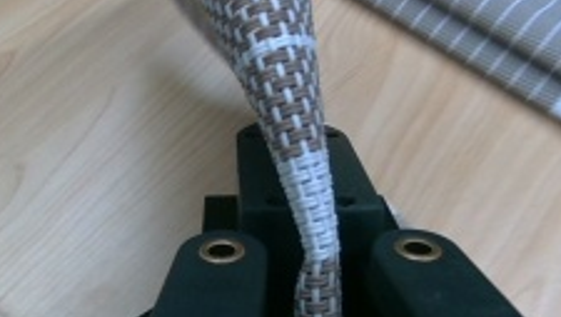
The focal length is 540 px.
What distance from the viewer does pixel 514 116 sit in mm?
314

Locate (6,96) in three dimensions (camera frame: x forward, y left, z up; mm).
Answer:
(289, 150, 34)

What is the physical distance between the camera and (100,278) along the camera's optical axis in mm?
240

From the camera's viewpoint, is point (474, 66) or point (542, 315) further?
point (474, 66)

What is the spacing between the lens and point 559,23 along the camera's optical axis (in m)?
0.306

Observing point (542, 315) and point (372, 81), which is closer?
point (542, 315)

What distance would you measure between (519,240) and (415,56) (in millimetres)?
125

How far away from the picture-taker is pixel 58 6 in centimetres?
32.8

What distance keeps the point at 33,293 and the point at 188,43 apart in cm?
16.5

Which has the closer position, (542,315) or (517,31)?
(542,315)

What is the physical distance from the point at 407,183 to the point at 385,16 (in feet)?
0.397

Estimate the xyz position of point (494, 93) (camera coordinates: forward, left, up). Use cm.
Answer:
(32.2, -12.4, 3.7)

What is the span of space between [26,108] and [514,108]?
0.272 meters

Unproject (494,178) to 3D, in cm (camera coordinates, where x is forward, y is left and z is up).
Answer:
(29.0, -11.3, -1.1)

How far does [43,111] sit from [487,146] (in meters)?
0.241

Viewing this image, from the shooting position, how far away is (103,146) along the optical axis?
27.8 cm

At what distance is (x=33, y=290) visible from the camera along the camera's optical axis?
9.21 inches

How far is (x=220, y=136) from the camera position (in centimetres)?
28.8

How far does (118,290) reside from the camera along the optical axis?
0.781 feet

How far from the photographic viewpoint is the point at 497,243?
0.270 metres

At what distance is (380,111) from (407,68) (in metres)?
0.038
